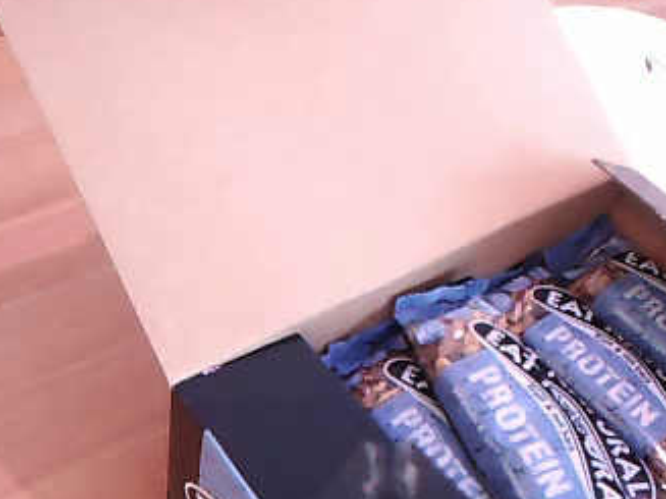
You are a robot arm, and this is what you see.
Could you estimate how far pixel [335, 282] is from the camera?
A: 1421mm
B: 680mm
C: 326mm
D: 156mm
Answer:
C
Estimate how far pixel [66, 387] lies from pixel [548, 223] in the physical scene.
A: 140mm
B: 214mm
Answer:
B
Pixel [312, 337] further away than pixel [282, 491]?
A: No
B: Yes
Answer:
B
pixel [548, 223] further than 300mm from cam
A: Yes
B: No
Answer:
A
